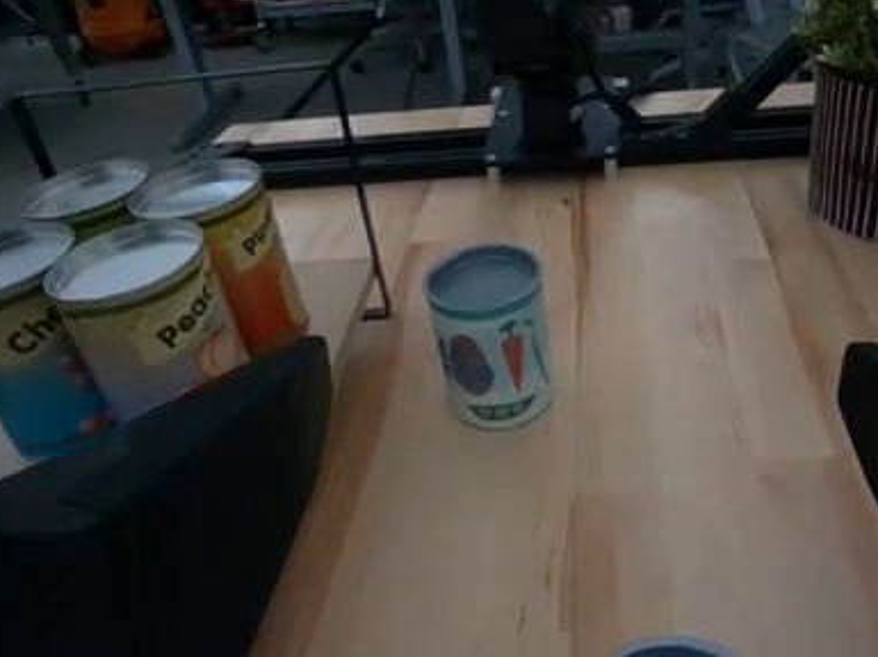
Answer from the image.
Would a block dropped immediately to the image-right of the white-topped can at x=133, y=288 crowd the space between the white-topped can at x=133, y=288 and the blue-grey-topped can at x=482, y=281?
Answer: yes
Does moving the blue-grey-topped can at x=482, y=281 a short way to the left in the image take it farther from the orange can at x=208, y=192?
Answer: no
